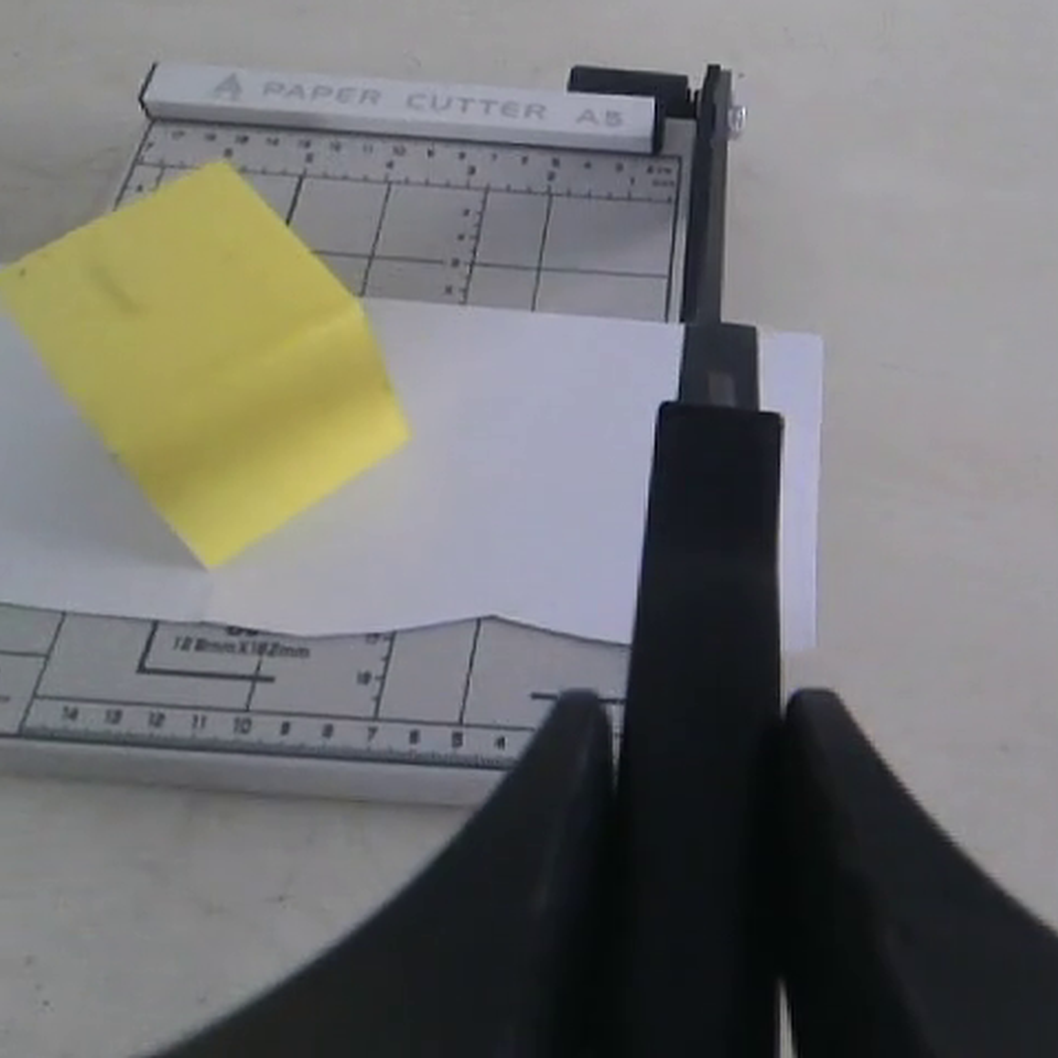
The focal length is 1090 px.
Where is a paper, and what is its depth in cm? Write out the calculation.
Pixel: (210, 351)
Endpoints: (97, 434), (325, 267)
Span in pixels = √((325 − 97)² + (434 − 267)²) = 283 px
Physical span ≈ 6.0 cm
Depth = focal length × physical span / span in pixels = 1090 × 6.0 / 283 = 23.1 cm
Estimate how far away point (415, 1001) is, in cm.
6.5
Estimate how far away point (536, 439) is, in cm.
29.8
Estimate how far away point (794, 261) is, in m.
0.382
